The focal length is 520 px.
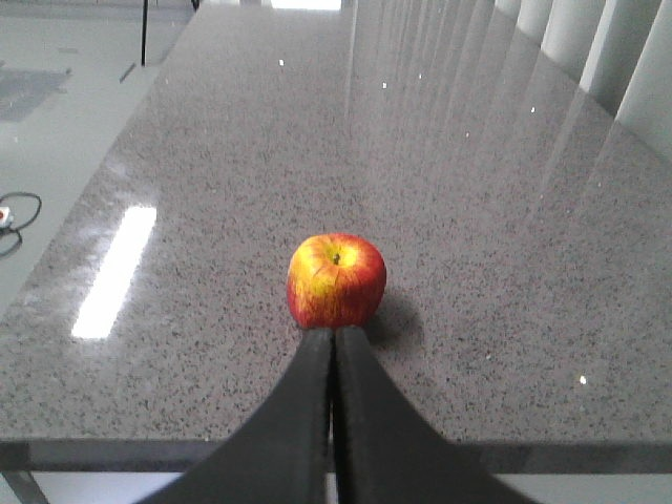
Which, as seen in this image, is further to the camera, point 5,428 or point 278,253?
point 278,253

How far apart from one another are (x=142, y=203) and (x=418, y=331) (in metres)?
0.292

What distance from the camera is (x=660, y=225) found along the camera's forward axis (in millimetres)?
530

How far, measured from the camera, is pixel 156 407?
32.8 cm

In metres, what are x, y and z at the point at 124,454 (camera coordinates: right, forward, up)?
(-0.128, 0.316, -0.133)

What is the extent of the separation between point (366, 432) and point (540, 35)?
3.634 feet

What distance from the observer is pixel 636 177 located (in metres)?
0.606

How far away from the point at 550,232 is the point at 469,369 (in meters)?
0.206

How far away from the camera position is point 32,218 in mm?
1852

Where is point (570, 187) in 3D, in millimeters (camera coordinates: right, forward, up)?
(262, 580, 54)

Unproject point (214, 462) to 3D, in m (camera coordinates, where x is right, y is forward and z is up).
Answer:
(-0.016, 0.070, -0.030)

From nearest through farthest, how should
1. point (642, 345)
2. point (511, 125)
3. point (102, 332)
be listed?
point (102, 332), point (642, 345), point (511, 125)

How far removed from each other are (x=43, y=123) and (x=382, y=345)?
255.2 cm

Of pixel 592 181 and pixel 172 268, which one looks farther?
pixel 592 181

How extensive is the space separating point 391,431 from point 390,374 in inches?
11.51

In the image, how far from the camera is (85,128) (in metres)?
2.413

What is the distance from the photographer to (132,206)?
0.498 meters

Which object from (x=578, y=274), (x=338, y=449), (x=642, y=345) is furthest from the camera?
(x=578, y=274)

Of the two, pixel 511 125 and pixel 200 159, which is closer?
pixel 200 159

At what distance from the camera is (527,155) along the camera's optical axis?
636mm

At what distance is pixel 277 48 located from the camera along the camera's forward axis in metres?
0.892

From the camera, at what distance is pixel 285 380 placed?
0.308 feet

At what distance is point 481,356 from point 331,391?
309mm
